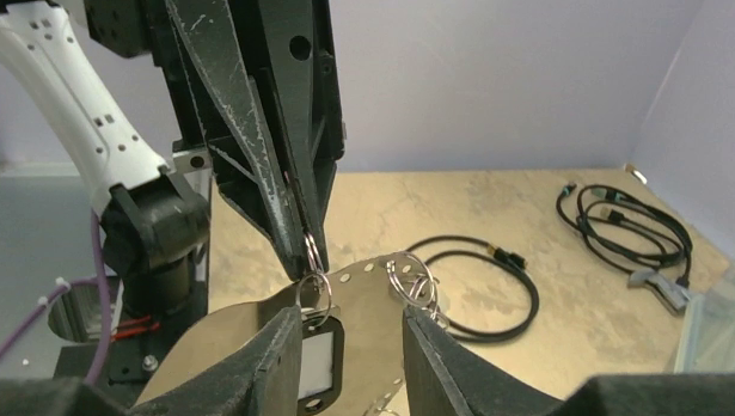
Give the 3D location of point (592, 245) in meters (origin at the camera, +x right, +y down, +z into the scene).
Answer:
(0.312, 0.052, 0.723)

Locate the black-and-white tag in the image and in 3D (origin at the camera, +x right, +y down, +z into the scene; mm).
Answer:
(318, 361), at (-16, 51, 173)

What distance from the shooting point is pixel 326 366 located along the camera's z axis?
0.174 meters

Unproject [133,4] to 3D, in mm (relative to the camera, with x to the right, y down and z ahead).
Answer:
(-131, -114, 285)

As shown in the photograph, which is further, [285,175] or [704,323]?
[704,323]

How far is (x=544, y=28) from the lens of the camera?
77.2cm

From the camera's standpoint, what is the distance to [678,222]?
2.540 feet

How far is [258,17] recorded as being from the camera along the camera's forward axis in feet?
0.607

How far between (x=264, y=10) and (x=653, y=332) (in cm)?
58.6

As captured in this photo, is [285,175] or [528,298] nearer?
[285,175]

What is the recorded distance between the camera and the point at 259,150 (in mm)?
178

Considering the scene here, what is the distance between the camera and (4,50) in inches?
16.85

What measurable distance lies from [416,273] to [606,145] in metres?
0.855

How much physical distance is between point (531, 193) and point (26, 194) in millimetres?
712

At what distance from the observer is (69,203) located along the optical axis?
2.126 feet

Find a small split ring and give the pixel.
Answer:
(313, 257)

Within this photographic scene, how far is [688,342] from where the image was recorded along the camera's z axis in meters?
0.427

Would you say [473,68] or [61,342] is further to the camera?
[473,68]

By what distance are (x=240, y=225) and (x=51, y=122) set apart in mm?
269
